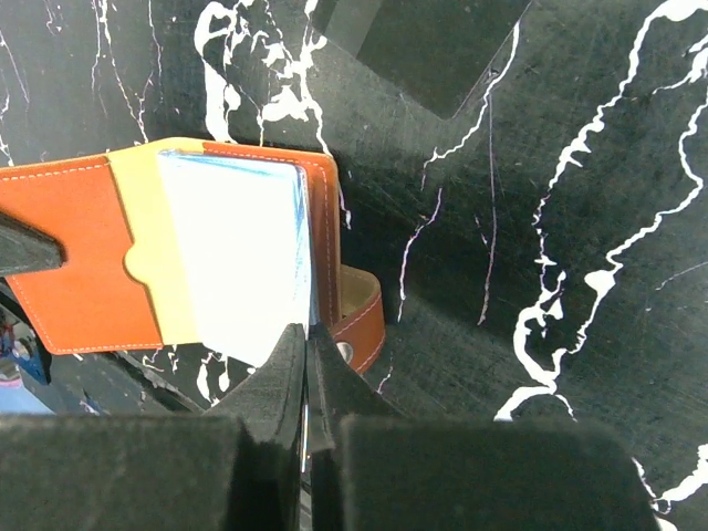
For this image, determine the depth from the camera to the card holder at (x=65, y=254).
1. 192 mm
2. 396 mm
1
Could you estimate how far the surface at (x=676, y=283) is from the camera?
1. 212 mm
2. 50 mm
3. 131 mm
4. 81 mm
3
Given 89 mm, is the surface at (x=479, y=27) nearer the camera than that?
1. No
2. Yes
1
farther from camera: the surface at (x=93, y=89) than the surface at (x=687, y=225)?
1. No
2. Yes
2
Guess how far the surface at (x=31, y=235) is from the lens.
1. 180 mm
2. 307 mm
1
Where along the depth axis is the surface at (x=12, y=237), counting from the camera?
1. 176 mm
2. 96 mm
1
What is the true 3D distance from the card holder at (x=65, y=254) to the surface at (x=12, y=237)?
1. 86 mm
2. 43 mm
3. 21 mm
3
